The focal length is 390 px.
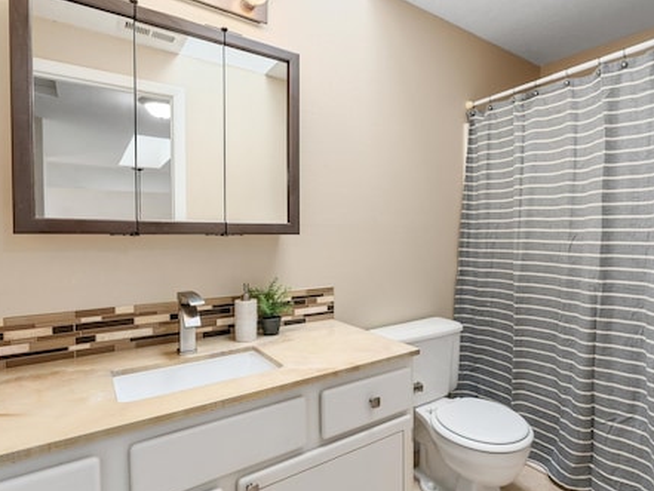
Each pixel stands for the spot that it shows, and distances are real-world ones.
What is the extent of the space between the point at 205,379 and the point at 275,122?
3.25 ft

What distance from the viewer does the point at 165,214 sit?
143 centimetres

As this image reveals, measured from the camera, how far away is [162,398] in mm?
1026

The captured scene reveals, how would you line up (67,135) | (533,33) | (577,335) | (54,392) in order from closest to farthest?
1. (54,392)
2. (67,135)
3. (577,335)
4. (533,33)

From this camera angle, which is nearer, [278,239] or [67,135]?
[67,135]

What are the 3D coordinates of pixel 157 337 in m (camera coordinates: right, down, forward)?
(-0.58, 0.33, 1.49)

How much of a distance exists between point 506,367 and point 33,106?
2247mm

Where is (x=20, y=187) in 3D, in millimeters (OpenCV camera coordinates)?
(-847, -163, 1234)

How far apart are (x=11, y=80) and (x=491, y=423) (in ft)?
6.56

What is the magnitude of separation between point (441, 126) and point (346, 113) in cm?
64

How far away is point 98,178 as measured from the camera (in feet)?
4.43

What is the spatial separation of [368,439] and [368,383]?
7.2 inches

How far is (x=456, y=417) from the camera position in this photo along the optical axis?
5.29 ft

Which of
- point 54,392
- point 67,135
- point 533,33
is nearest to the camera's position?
point 54,392

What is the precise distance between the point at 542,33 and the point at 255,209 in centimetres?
194

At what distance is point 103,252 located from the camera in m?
1.41

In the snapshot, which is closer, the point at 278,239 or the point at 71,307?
the point at 71,307

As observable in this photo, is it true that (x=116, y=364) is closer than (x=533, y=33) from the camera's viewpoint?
Yes

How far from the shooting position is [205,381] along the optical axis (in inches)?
52.5

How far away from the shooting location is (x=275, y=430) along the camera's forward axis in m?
1.09

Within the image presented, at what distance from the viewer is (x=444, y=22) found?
2092 mm

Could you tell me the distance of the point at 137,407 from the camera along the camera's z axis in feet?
3.20

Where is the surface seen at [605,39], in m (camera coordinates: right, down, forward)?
(1.64, -1.21, 2.06)
